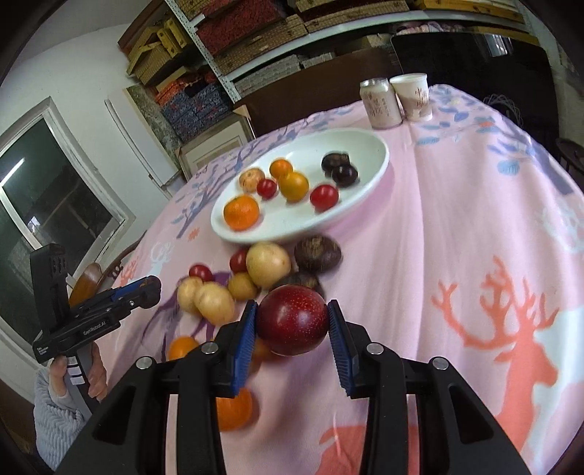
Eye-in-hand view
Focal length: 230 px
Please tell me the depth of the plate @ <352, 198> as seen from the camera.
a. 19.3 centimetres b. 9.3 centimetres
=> a
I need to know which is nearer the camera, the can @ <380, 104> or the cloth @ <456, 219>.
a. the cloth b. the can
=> a
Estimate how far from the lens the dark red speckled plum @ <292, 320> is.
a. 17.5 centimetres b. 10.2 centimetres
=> b
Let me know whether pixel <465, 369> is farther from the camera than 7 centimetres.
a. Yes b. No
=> a
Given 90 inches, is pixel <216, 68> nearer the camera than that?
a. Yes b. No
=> a
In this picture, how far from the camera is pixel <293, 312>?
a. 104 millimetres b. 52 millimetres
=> a
